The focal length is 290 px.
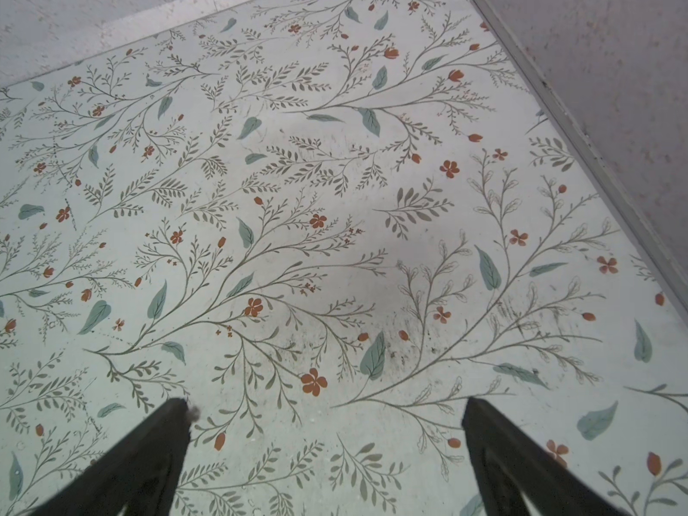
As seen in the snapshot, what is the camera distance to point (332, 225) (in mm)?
259

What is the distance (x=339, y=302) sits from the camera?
9.32 inches

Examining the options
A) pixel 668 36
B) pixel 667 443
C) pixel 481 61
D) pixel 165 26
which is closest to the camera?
pixel 667 443

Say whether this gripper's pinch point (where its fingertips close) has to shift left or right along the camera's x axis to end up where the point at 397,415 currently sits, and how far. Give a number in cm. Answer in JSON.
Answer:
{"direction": "right", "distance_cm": 4.3}

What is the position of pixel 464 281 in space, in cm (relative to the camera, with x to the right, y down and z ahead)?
(9.4, 1.7, 23.3)

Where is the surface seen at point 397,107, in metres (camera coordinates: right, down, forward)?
(0.053, -0.144, 0.293)

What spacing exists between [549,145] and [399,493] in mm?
287

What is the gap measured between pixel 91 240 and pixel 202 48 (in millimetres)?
256

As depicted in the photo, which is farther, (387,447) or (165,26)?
(165,26)

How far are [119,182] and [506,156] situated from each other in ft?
1.276

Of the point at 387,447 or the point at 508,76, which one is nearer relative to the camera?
the point at 387,447

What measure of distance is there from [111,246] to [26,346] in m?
0.107

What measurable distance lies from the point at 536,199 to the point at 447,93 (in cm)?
13.0

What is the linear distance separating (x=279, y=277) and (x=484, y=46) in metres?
0.309

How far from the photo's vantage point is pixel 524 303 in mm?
225

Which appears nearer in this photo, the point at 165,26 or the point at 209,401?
the point at 209,401

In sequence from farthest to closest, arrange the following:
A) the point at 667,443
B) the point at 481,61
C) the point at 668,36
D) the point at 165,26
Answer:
the point at 165,26, the point at 481,61, the point at 668,36, the point at 667,443

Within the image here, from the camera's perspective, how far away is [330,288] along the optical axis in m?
0.241

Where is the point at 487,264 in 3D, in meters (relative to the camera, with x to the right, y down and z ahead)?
(0.113, 0.004, 0.236)

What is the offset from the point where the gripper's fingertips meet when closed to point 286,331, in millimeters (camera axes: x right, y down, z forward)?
(-41, 8, 138)

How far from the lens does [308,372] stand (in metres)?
0.222

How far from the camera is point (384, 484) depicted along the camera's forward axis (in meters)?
0.197

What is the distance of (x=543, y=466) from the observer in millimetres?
69

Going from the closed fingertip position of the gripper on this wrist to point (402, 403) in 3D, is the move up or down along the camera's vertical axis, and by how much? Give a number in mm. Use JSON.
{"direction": "down", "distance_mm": 49}

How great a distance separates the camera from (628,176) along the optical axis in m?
0.288

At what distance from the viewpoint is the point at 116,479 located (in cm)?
6.2

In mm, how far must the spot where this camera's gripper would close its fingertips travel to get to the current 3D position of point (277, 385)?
140
